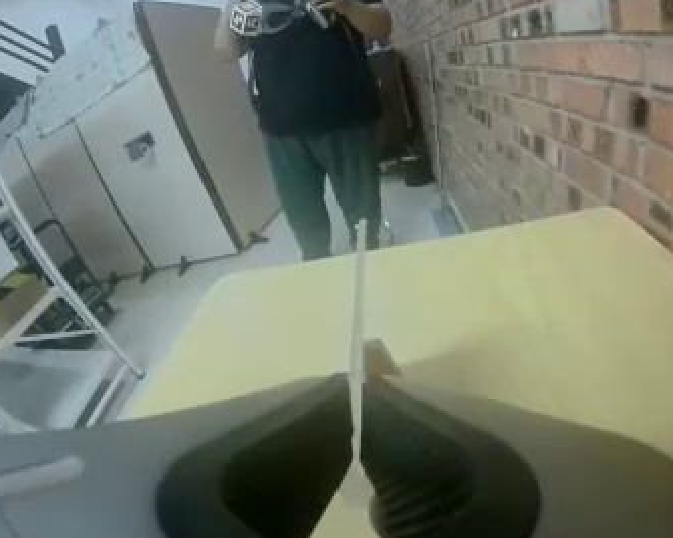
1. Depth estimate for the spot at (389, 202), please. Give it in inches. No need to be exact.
86 in
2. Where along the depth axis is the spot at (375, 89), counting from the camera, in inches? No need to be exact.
41 in
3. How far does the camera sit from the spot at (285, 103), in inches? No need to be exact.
39 in
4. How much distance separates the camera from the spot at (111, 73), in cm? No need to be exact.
146 cm
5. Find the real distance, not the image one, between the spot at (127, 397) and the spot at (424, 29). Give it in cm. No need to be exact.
235 cm
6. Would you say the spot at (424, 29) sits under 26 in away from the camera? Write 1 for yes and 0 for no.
0
